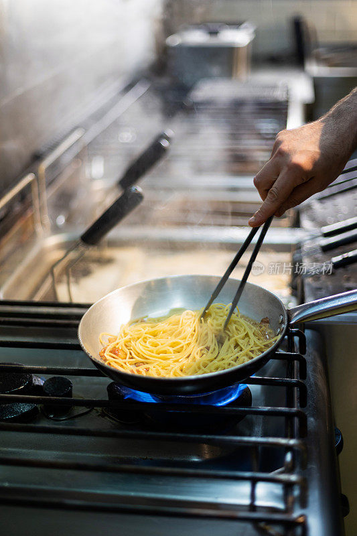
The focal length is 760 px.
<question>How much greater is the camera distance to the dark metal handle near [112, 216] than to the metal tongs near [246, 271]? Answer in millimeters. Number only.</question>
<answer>181</answer>
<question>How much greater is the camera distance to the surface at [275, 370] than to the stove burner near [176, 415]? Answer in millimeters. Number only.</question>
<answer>144</answer>
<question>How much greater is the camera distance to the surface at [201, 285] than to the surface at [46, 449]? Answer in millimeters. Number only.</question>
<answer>167</answer>
